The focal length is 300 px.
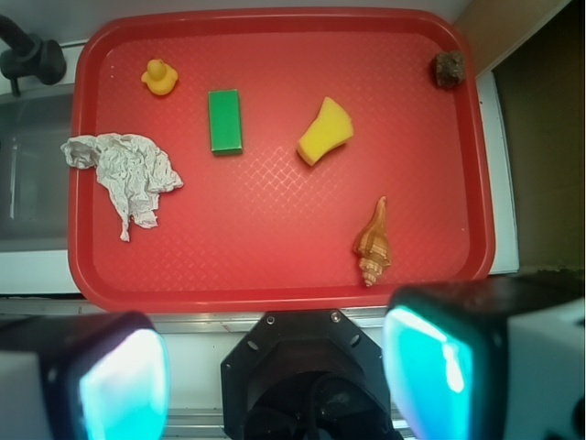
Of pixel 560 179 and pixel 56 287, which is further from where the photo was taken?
pixel 56 287

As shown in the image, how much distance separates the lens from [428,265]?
292 millimetres

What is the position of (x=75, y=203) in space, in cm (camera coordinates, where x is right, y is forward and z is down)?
(-19.7, 28.4, -2.0)

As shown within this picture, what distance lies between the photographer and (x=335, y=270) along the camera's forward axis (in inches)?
11.47

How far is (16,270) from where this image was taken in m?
0.305

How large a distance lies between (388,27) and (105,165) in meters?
0.325

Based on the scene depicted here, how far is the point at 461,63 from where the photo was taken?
28.2cm

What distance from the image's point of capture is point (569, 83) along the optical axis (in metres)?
0.221

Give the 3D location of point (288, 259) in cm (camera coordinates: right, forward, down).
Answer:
(1.0, 29.2, 3.4)

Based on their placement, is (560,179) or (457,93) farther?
(457,93)

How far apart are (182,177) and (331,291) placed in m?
0.182

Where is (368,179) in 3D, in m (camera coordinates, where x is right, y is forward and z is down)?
(0.090, 0.299, -0.045)

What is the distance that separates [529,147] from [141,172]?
38.2 cm

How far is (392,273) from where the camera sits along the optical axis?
291 mm

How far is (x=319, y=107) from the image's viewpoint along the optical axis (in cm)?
30.5

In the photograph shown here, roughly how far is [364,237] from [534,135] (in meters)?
0.194

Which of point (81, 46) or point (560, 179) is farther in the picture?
point (81, 46)

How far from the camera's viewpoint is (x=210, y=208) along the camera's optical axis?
0.295 metres

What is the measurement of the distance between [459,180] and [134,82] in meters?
0.350

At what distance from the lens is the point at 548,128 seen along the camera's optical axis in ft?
0.833

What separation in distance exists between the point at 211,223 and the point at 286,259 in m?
0.080
